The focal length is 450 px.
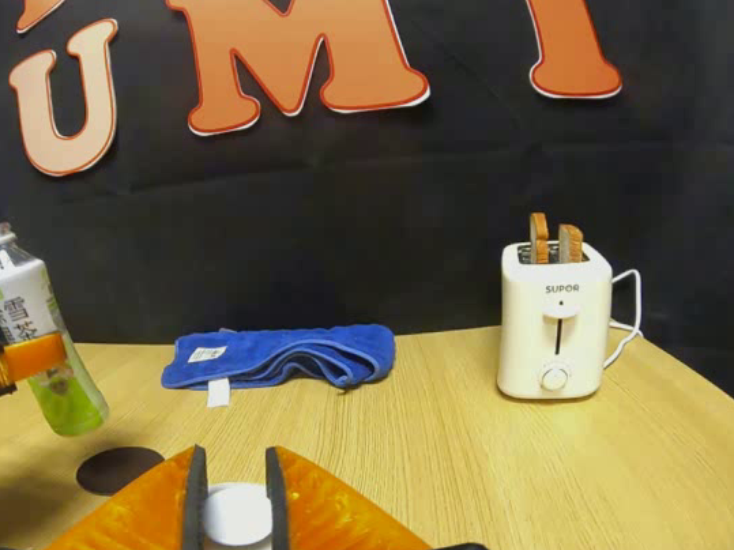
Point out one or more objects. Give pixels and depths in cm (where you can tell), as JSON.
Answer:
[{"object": "white teacup lid", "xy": [237, 512]}, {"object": "folded blue towel", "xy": [281, 356], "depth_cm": 57.5}, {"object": "white toaster", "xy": [554, 320], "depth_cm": 41.3}, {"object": "water bottle", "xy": [23, 290]}, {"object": "dark round coaster", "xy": [117, 468], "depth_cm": 34.6}]

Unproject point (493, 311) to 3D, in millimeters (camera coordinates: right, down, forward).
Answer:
(205, 64, 672)

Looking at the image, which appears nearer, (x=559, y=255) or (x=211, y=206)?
(x=559, y=255)

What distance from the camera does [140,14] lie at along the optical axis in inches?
22.03

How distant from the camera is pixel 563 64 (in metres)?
0.504

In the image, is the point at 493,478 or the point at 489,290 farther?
the point at 489,290

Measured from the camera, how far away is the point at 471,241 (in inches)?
24.85

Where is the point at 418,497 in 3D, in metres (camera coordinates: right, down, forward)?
(0.057, 0.206, 0.319)

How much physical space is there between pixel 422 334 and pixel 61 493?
1.852ft

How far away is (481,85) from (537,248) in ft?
0.870

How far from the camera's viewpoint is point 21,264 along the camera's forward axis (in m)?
0.245

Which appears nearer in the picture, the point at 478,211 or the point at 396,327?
the point at 478,211

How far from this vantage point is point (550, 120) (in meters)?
0.545

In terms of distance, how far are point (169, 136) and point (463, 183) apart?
0.466 metres

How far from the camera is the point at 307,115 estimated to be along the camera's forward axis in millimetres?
593

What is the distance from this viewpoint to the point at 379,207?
628mm

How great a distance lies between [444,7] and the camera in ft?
1.671

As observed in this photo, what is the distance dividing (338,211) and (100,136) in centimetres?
45.0
